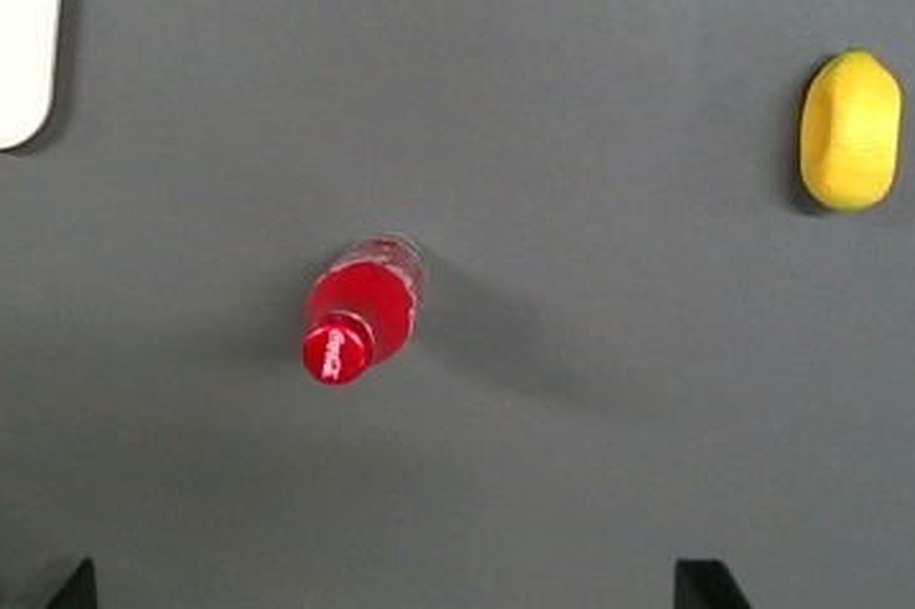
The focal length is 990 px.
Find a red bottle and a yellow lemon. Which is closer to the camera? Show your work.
Red bottle: pixel (363, 299), depth ≈ 44.7 cm
Yellow lemon: pixel (850, 113), depth ≈ 51.3 cm
Comparison: 44.7 < 51.3
Closer to the camera: red bottle
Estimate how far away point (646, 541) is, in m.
0.602
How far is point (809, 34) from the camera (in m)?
0.555
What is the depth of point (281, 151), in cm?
58.2
